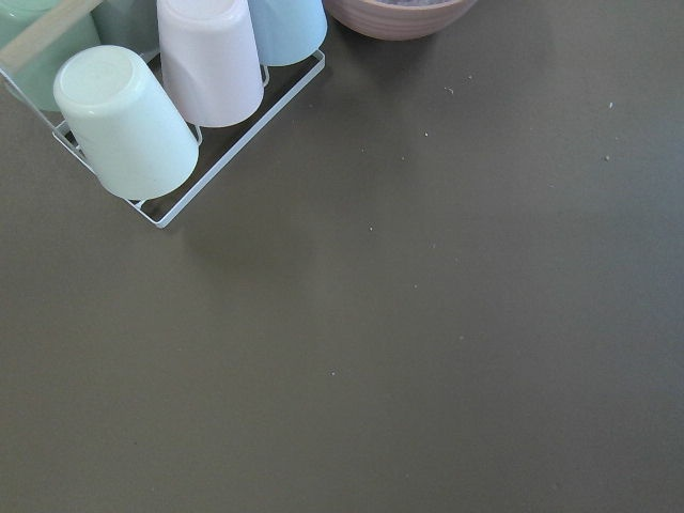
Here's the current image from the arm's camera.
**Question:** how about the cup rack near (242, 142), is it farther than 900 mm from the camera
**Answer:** nope

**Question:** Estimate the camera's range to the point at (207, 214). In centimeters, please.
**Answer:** 45.5 cm

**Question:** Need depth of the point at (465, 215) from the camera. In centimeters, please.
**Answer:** 46.9 cm

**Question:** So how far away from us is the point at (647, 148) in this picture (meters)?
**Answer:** 0.497 m

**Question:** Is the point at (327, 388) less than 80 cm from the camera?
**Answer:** yep

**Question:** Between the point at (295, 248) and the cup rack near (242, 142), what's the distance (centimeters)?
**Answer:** 11.5 cm

